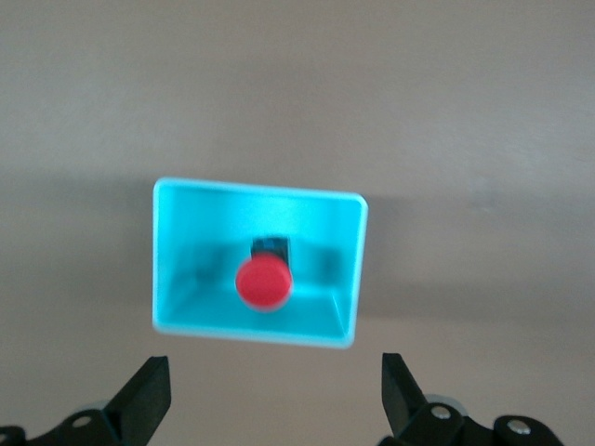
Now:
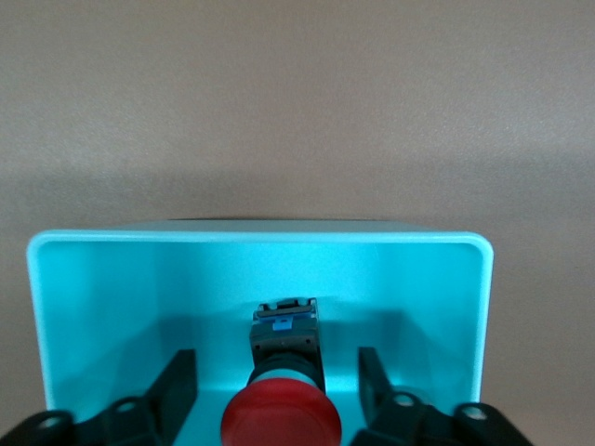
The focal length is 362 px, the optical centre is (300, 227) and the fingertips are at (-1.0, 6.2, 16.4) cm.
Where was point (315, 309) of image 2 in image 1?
[288, 241]
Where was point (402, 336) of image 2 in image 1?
[334, 265]
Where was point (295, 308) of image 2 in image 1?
[277, 241]
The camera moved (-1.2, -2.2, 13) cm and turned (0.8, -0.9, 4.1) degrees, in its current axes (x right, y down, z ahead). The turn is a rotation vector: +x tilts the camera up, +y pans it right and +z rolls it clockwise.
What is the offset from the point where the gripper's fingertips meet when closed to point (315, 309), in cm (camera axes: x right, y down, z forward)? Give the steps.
Same point in image 1: (288, 241)
Lens distortion: small
Corrected for the turn = (288, 241) rotated by (-0.8, 0.9, -4.1) degrees = (295, 247)
Disparity in y = 247 - 309 = -62 px
Pixels from centre = 247 - 227 = 20 px
Depth = (focal length · move down - pixels from centre · move ahead) / disparity = (362 · (-2.2) - 20 · 13) / (-62) = (-796.4 - 260) / (-62) = -1056.4 / (-62) = 17.0 cm
Right of the camera = (x - centre x) · depth / focal length = (315 - 300) · 17.0 / 362 = 0.7 cm
Down from the camera = (y - centre y) · depth / focal length = (309 - 227) · 17.0 / 362 = 3.9 cm
Offset = (right, down, depth) - fingertips = (0.7, 3.9, 17.0) - (-1.0, 6.2, 16.4) = (1.7, -2.3, 0.6) cm
Between the fingers? no
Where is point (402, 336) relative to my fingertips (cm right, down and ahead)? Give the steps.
Same point in image 1: (334, 265)
Lens distortion: small
Corrected for the turn = (334, 265) rotated by (-0.8, 0.9, -4.1) degrees = (343, 267)
Disparity in y = 267 - 336 = -69 px
Pixels from centre = 267 - 227 = 40 px
Depth = (focal length · move down - pixels from centre · move ahead) / disparity = (362 · (-2.2) - 40 · 13) / (-69) = (-796.4 - 520) / (-69) = -1316.4 / (-69) = 19.1 cm
Right of the camera = (x - centre x) · depth / focal length = (402 - 300) · 19.1 / 362 = 5.4 cm
Down from the camera = (y - centre y) · depth / focal length = (336 - 227) · 19.1 / 362 = 5.8 cm
Offset = (right, down, depth) - fingertips = (5.4, 5.8, 19.1) - (-1.0, 6.2, 16.4) = (6.4, -0.4, 2.7) cm
Between the fingers? no
